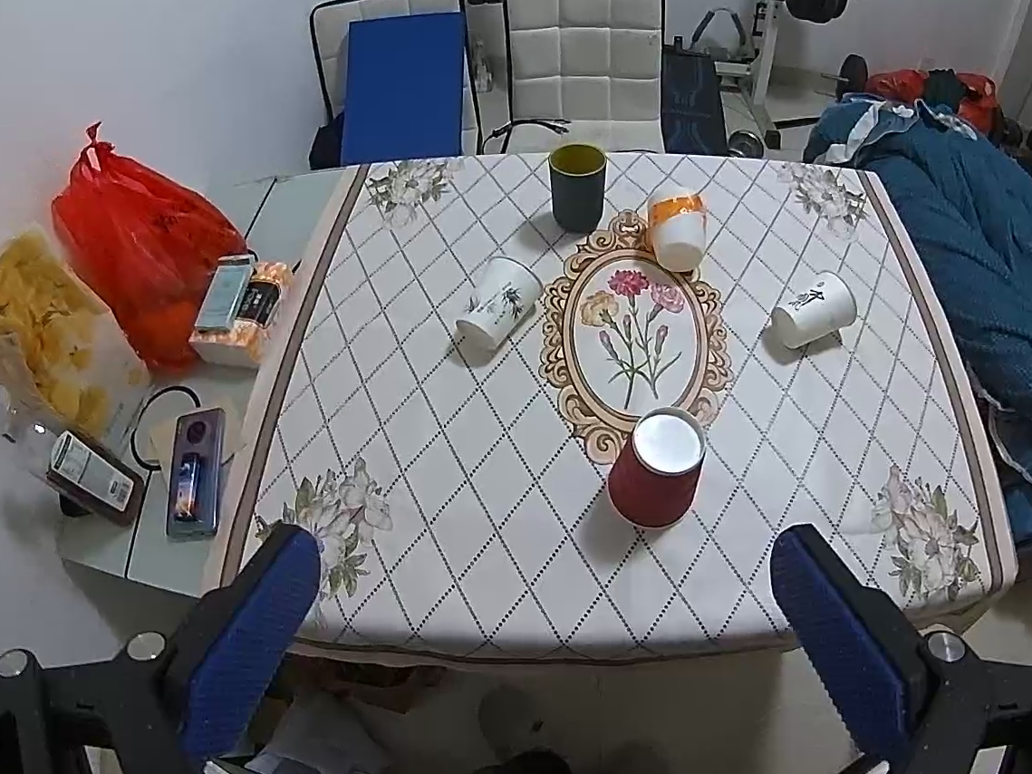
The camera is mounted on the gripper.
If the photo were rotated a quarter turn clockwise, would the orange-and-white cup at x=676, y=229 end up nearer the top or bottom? bottom
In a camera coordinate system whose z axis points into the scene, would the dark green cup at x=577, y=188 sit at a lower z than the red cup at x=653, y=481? no
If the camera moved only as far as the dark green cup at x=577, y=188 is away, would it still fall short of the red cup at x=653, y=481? no
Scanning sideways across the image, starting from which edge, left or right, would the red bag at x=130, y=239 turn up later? right
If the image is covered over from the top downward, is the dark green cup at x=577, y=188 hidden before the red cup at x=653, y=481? yes
